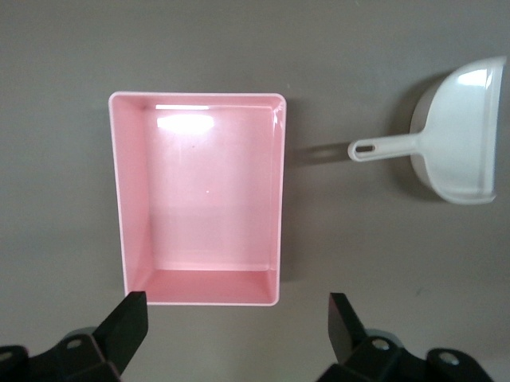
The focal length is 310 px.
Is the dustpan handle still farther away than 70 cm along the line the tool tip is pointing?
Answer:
no
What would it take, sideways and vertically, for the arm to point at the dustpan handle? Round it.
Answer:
right 20 cm, then up 11 cm
